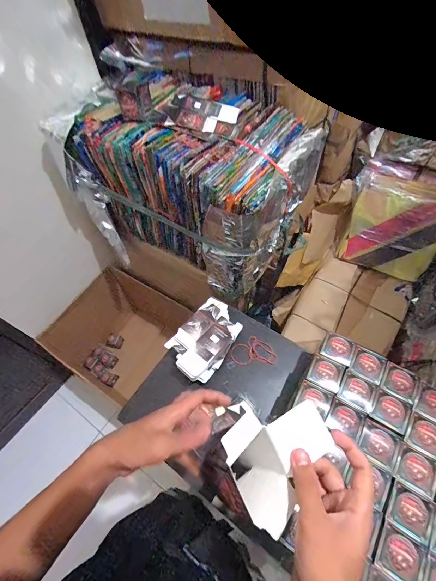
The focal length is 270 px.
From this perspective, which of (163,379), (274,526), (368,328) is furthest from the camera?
(368,328)

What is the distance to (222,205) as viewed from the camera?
1.899 feet

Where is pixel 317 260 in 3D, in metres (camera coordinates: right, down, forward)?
(0.500, -0.152, 1.367)

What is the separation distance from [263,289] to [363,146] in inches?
31.84

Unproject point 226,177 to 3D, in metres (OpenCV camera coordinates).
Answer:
(0.019, -0.241, 0.581)

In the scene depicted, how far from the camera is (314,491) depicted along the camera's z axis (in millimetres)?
268

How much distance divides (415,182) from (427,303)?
497mm

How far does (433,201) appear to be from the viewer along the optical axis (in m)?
1.00

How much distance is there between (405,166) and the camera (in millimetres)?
1126

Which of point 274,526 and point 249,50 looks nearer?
point 274,526

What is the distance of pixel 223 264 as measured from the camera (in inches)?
30.80

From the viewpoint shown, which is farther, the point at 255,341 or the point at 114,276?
the point at 114,276

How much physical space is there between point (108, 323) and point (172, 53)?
1.16 m

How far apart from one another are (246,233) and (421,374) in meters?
0.76

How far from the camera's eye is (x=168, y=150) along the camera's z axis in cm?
60.8

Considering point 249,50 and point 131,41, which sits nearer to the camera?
point 249,50

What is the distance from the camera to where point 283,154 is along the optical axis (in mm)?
662

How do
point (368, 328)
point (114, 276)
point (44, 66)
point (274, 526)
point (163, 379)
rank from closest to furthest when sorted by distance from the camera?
point (274, 526)
point (163, 379)
point (44, 66)
point (368, 328)
point (114, 276)

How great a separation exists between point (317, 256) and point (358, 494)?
3.954ft

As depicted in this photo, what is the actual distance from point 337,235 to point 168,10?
1050mm

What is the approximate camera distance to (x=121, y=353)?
1499 millimetres

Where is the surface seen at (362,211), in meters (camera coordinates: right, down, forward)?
(0.590, -0.324, 1.112)

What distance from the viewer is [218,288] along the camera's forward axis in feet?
2.86
